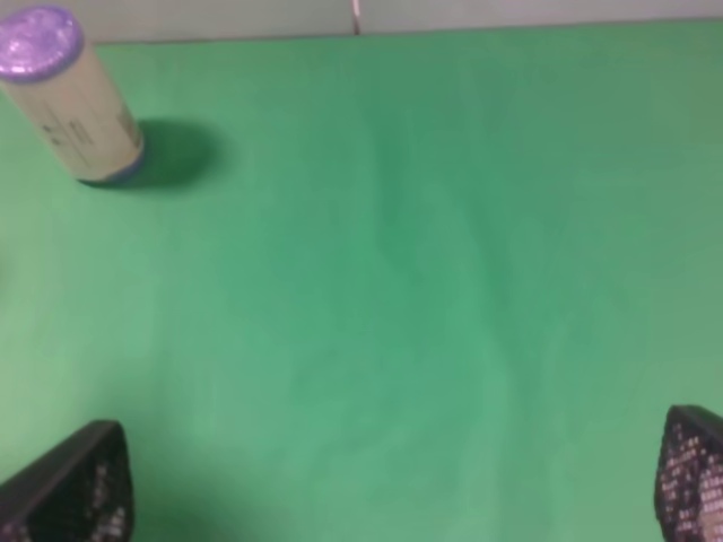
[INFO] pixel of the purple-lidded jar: column 71, row 96
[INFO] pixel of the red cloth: Not visible
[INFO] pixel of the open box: Can't see any open box
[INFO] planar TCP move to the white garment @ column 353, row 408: Not in view
